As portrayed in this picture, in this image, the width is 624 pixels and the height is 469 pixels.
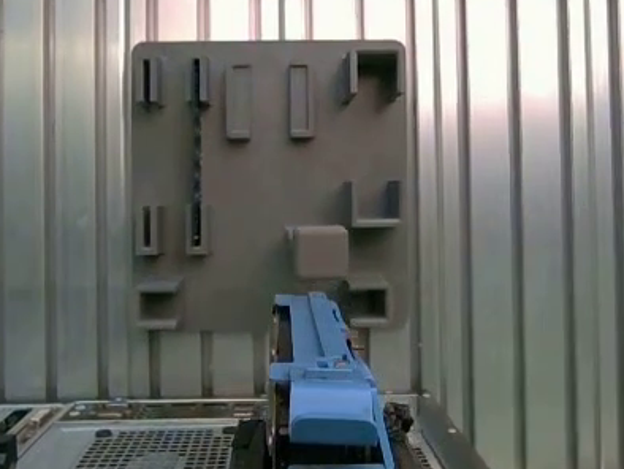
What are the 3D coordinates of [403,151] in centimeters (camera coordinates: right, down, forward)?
(6.8, -6.3, 47.2)

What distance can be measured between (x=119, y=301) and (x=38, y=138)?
138 millimetres

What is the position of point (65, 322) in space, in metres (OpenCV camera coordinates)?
(-0.187, 0.066, 0.471)

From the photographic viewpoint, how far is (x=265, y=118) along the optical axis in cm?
46.1

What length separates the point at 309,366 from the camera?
0.164 metres

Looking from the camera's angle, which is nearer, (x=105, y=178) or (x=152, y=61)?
(x=152, y=61)

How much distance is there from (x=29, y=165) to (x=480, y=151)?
0.345 meters

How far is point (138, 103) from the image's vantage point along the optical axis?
44.9 cm

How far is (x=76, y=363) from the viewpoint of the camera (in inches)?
18.64

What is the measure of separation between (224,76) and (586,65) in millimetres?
280

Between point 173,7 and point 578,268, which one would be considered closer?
point 173,7

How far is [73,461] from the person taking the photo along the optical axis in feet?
1.192

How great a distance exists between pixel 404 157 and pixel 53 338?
29.9 centimetres

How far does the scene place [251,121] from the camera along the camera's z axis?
0.461 meters

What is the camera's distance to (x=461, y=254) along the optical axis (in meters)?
0.487

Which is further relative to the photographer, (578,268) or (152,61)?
(578,268)

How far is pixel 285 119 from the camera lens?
46.2 cm

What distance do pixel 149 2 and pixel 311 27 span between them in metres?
0.126

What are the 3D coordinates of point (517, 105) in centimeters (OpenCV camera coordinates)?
(15.8, -10.0, 48.4)

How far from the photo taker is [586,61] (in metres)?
0.484

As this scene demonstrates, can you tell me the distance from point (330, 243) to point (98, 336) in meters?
0.232
